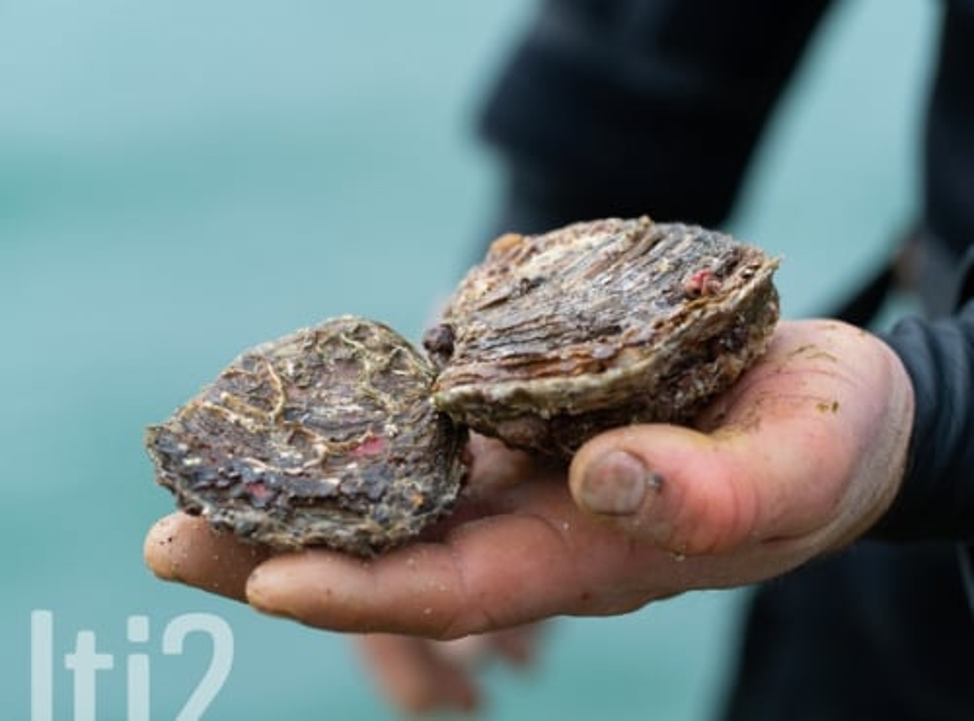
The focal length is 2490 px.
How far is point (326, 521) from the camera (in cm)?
57.7
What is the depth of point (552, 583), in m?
0.570
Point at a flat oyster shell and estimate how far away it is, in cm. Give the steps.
Position in the image: (599, 332)
Opposite edges: (439, 375), (774, 289)
Apparent size = √((774 - 439)² + (375 - 289)²) = 346 px
Physical size ≈ 8.3 cm
Distance from the camera = focal length · physical size / apparent size = 2490 · 8.3 / 346 = 59.7 cm
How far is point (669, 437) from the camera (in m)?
0.540
